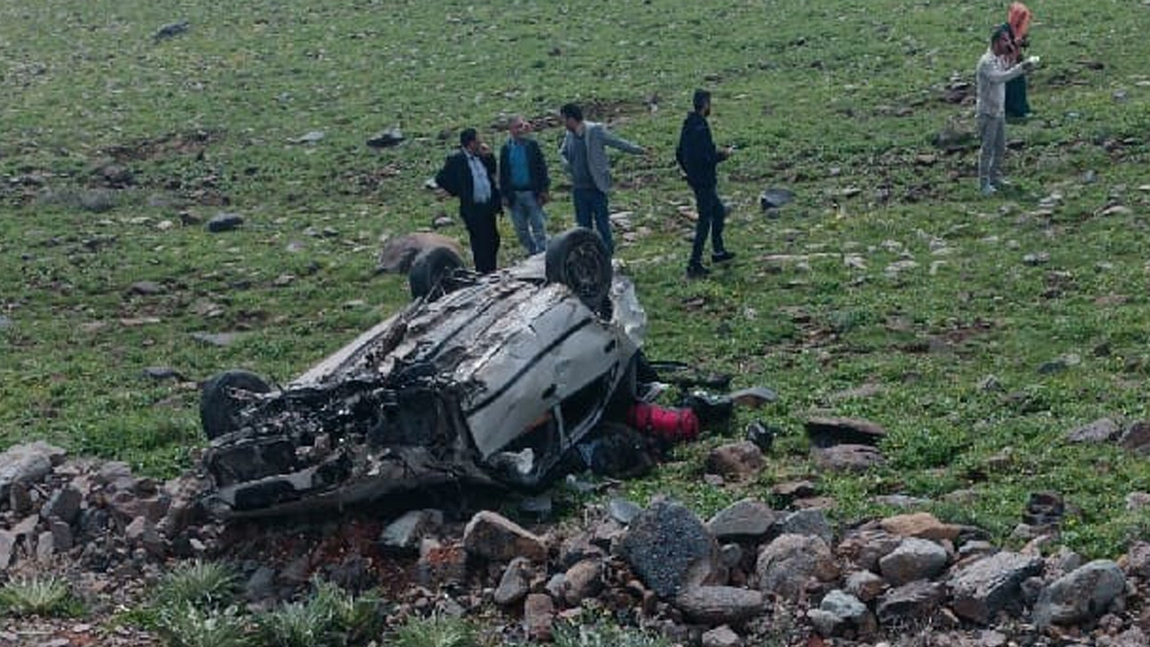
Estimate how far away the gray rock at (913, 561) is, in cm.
929.7
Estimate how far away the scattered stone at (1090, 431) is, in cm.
1128.9
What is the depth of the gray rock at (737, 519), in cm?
1001.6
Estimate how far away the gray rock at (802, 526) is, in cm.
995.7
